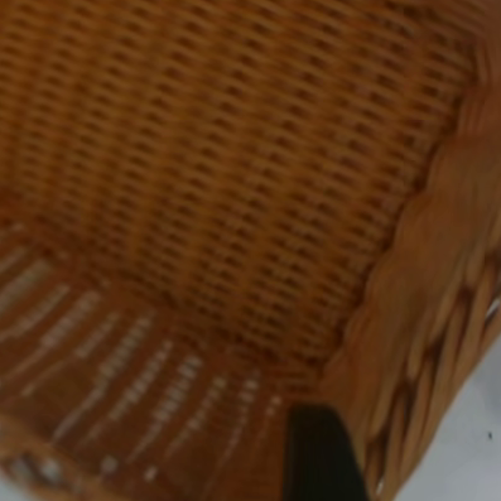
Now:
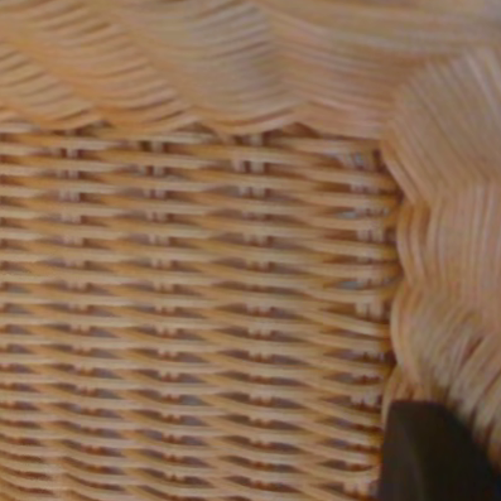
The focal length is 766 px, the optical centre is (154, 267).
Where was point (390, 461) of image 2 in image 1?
on the gripper
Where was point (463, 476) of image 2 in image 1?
on the gripper
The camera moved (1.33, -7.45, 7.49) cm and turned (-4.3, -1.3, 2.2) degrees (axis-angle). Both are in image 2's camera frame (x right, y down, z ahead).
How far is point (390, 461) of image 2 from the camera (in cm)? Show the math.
Match in image 1: it moves with the camera, so can't triangulate
Estimated depth ≈ 12.4 cm
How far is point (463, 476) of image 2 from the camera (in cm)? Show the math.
Match in image 1: it moves with the camera, so can't triangulate
Estimated depth ≈ 9.9 cm
